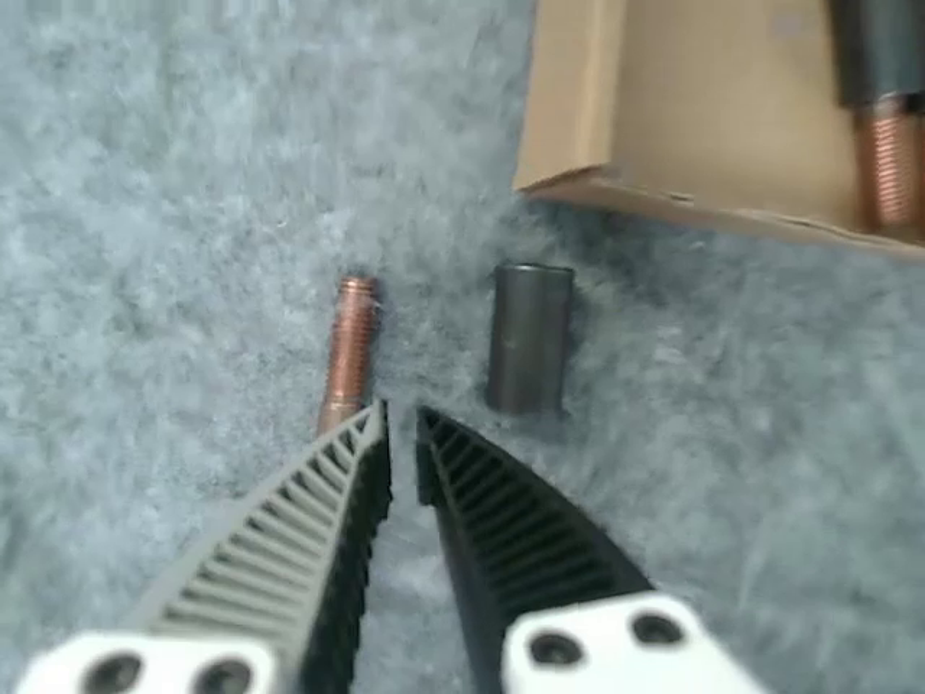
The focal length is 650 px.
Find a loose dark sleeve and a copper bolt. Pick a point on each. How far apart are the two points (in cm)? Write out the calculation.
Loose dark sleeve: pixel (529, 336), depth ≈ 14.9 cm
Copper bolt: pixel (351, 356), depth ≈ 15.0 cm
Offset across the image ≈ 4.1 cm
Depth offset = 15.0 − 14.9 = 0.1 cm
Straight-line distance = √(offset across the image² + depth offset²) = √(4.1² + 0.1²) = 4.1 cm
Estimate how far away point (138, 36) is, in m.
0.143
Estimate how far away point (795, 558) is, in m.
0.180
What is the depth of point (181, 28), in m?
0.144
